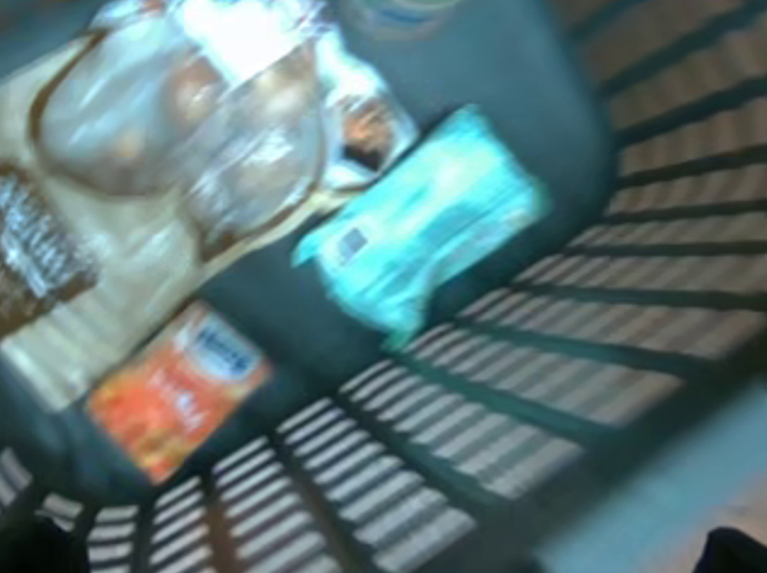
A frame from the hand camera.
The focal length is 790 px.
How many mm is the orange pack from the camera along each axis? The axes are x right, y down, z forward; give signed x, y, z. -95, 47, 369
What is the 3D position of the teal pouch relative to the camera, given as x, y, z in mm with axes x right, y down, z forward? 24, -33, 406
